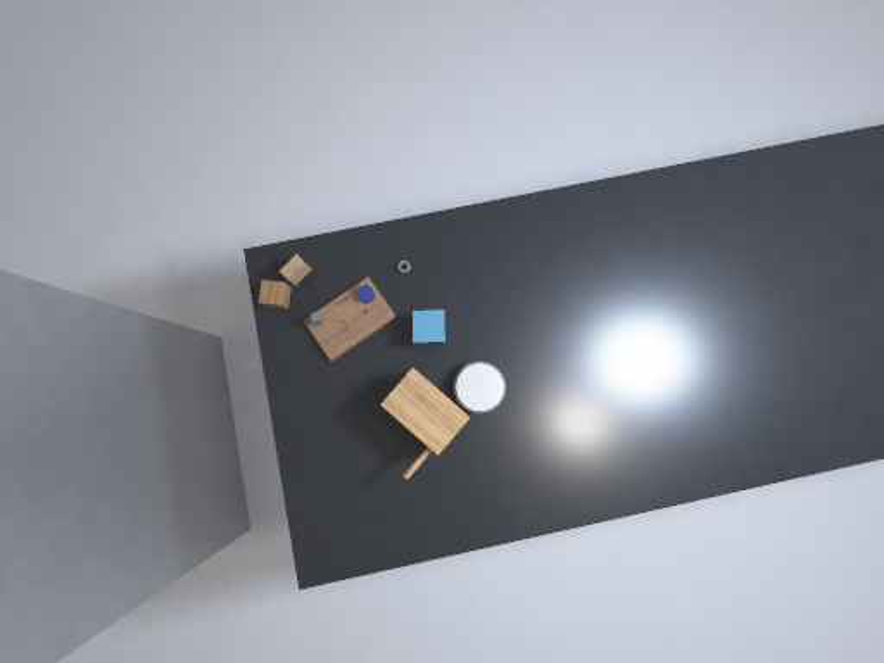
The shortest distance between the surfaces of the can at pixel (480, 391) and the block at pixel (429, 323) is 5.0 cm.
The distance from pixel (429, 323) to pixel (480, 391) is 13.8 cm.
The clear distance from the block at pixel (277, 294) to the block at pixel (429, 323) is 21.6 cm.
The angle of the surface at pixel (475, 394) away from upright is 90 degrees.
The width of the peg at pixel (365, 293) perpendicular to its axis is 2.9 cm.
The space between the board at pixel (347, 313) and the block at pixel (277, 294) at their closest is 3.7 cm.
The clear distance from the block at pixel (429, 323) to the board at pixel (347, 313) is 2.9 cm.
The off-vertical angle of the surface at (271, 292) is 90 degrees.
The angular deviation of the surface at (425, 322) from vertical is 90 degrees.
